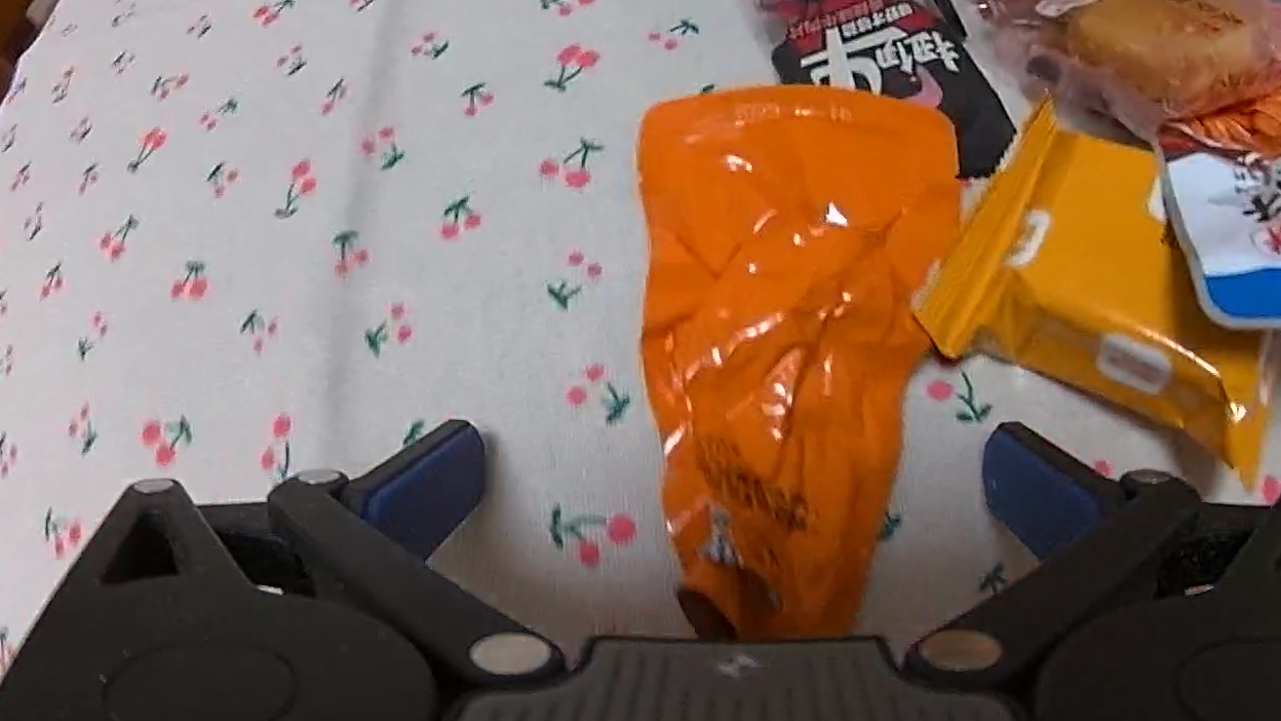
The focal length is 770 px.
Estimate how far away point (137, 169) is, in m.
0.192
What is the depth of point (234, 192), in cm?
18.7
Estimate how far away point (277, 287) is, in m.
0.172
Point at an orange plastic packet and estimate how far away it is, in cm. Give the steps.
Location: (798, 209)
Opposite edges: (644, 365), (918, 360)
Size in pixels = sqrt((918 - 644)**2 + (365 - 360)**2) = 274 px
True size ~ 5.6 cm
Depth = focal length * true size / size in pixels = 770 * 5.6 / 274 = 15.7 cm
